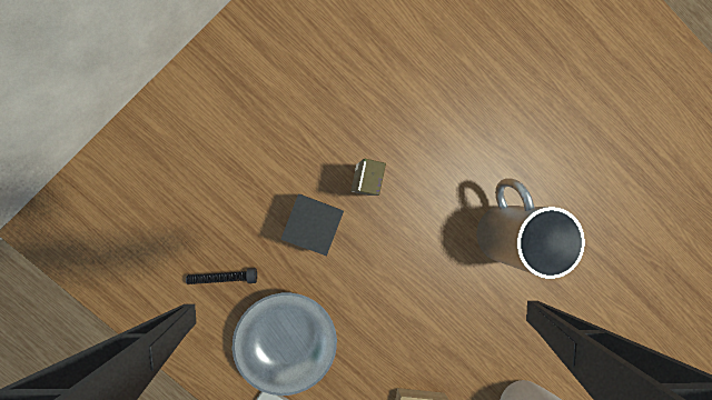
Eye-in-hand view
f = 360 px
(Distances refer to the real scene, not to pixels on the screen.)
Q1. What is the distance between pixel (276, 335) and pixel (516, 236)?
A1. 0.30 meters

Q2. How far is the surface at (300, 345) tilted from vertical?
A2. 90 degrees

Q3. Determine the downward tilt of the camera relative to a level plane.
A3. 84 degrees

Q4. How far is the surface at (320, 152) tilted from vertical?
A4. 90 degrees

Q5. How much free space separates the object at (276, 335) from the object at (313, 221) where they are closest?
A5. 0.05 meters

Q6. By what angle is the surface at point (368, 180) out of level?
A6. 0 degrees

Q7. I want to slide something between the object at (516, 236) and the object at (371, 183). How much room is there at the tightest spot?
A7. 0.14 meters

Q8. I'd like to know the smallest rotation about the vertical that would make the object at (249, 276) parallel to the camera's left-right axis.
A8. 2 degrees

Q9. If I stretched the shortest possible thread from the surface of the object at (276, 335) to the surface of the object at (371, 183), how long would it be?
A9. 0.13 meters

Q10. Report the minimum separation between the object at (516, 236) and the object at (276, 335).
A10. 0.21 meters

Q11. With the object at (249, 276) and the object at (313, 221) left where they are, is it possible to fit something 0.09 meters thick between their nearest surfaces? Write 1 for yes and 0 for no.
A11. 0

